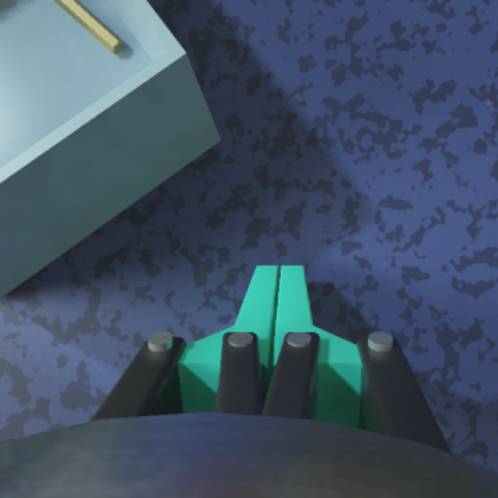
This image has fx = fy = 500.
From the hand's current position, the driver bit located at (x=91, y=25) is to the left.
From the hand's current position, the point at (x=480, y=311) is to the right.
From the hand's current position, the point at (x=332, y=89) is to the right.
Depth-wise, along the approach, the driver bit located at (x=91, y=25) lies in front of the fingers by 3 cm.
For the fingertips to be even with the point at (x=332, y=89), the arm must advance 3 cm.
